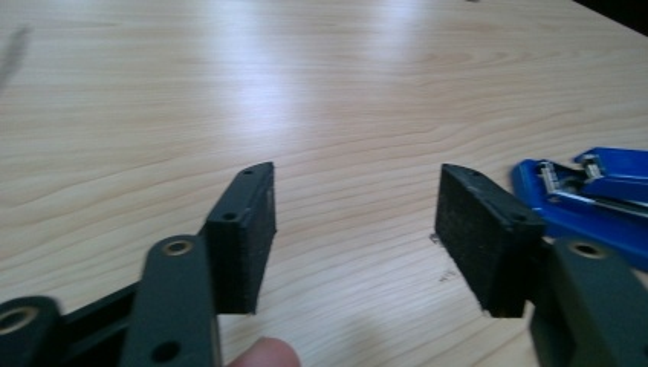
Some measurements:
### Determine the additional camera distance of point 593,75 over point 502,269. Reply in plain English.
Something like 26.3 cm.

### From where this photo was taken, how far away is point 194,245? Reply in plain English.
6.9 cm from the camera.

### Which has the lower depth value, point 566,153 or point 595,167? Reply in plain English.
Point 595,167.

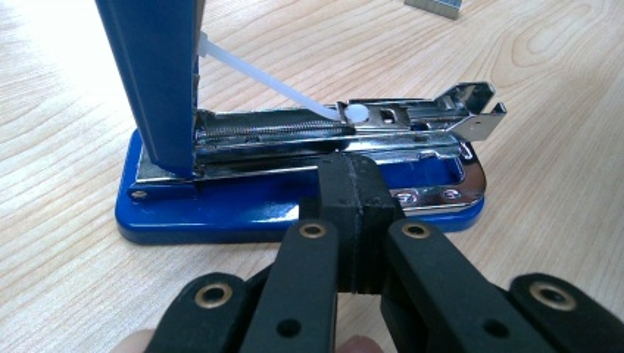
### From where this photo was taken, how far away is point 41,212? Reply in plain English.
11.1 cm from the camera.

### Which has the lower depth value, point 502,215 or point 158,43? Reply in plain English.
Point 158,43.

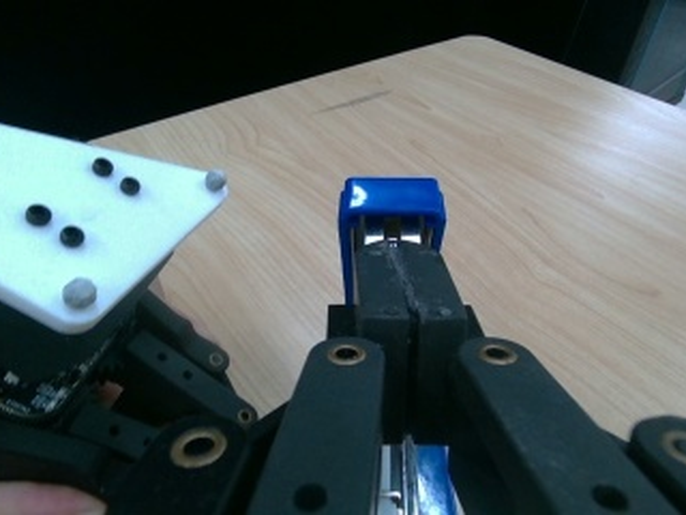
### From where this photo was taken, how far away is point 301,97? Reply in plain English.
45.3 cm from the camera.

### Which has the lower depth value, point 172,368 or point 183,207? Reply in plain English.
Point 183,207.

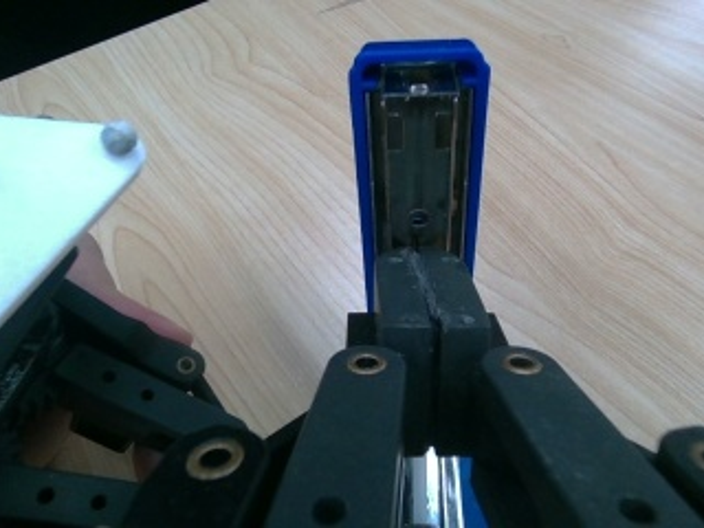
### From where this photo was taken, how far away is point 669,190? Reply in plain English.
22.3 cm from the camera.

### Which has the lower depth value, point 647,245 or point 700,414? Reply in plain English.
Point 700,414.

